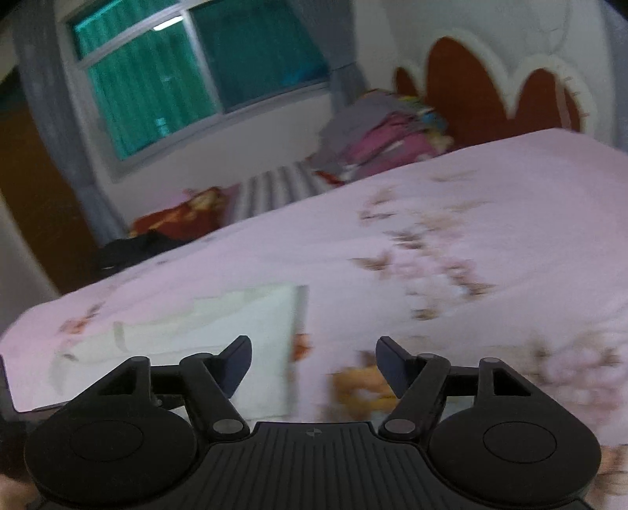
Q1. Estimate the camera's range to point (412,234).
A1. 14.0 in

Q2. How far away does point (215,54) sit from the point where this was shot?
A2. 54.0 in

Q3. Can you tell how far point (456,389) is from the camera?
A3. 3.1 in

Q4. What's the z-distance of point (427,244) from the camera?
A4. 13.0 in

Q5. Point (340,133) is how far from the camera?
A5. 53.9 in

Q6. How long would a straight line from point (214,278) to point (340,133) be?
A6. 48.5 in

